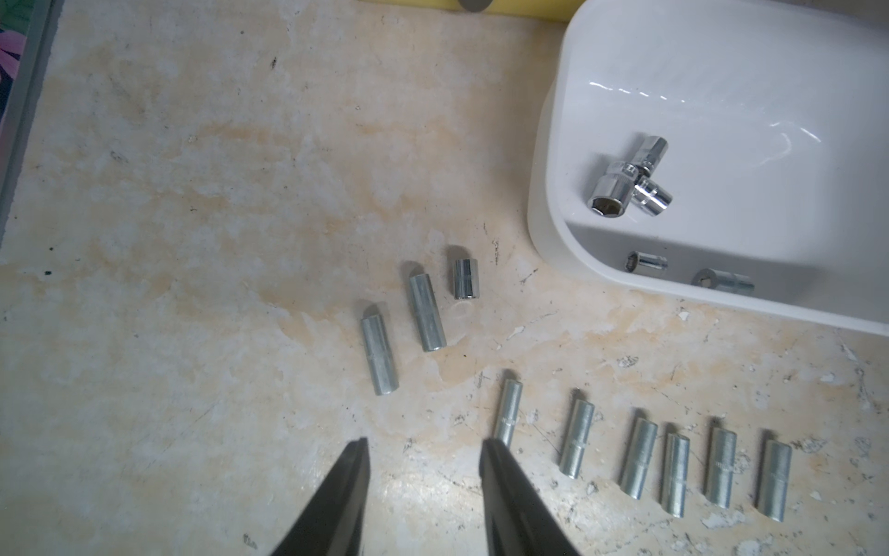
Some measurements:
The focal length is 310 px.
For the fingers to line up with the slim socket at column 581, row 413, the hand should shift 3.9 inches right.
Depth-wise, along the approach, the slim socket at column 581, row 413 lies in front of the fingers by 3.3 inches.
